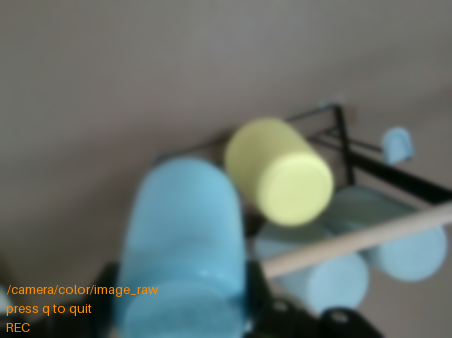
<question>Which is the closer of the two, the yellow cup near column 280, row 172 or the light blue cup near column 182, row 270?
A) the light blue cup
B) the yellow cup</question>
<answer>A</answer>
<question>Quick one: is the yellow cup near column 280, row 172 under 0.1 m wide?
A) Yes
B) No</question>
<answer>A</answer>
